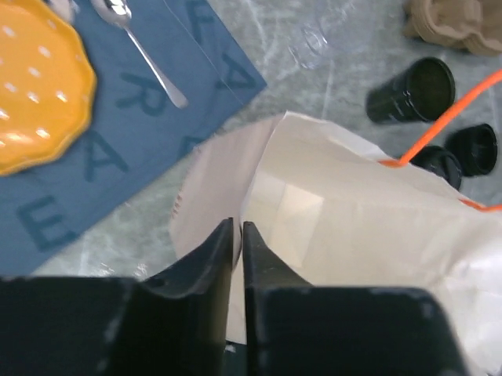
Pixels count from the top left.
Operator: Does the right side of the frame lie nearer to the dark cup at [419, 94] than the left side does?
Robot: yes
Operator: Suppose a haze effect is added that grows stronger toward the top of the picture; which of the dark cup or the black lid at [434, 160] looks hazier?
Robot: the dark cup
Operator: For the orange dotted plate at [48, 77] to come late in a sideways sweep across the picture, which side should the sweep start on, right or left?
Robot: right
